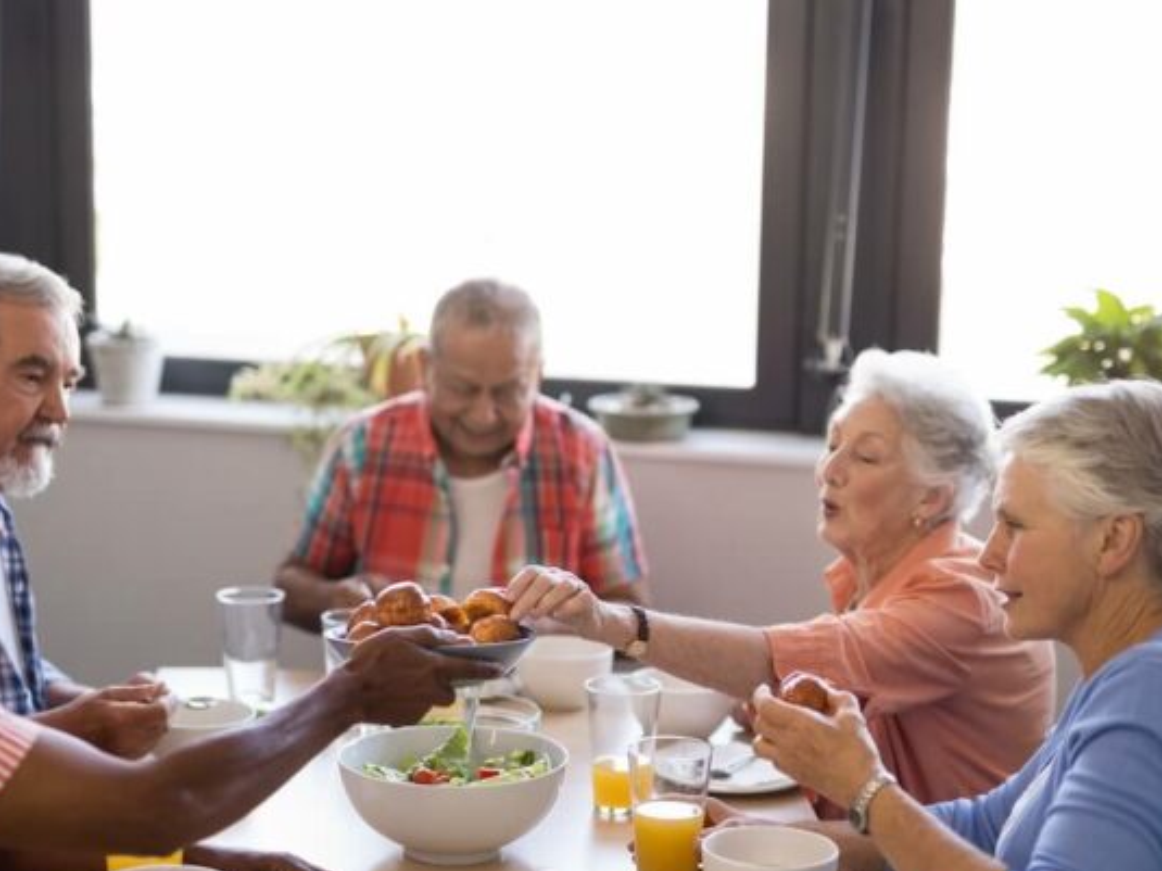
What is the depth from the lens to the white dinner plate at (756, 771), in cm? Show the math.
Edge pixels: (708, 783), (795, 784)
Physical size parallel to the image plane ≈ 11.3 cm
Size in pixels = √((795 − 708)² + (784 − 783)²) = 87 px
Focal length ≈ 1980 px
Depth = focal length × physical size / size in pixels = 1980 × 11.3 / 87 = 257.2 cm
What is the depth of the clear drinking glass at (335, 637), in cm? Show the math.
Edge pixels: (337, 608), (329, 672)
Physical size parallel to the image plane ≈ 8.6 cm
Size in pixels = √((337 − 329)² + (672 − 608)²) = 64 px
Depth = focal length × physical size / size in pixels = 1980 × 8.6 / 64 = 266.1 cm
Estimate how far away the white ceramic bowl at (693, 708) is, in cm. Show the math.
Edge pixels: (651, 671), (734, 702)
Physical size parallel to the image plane ≈ 12.5 cm
Size in pixels = √((734 − 651)² + (702 − 671)²) = 89 px
Depth = focal length × physical size / size in pixels = 1980 × 12.5 / 89 = 278.1 cm
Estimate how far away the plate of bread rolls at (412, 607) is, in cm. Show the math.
Edge pixels: (324, 626), (531, 638)
Physical size parallel to the image plane ≈ 24.0 cm
Size in pixels = √((531 − 324)² + (638 − 626)²) = 207 px
Depth = focal length × physical size / size in pixels = 1980 × 24.0 / 207 = 229.6 cm
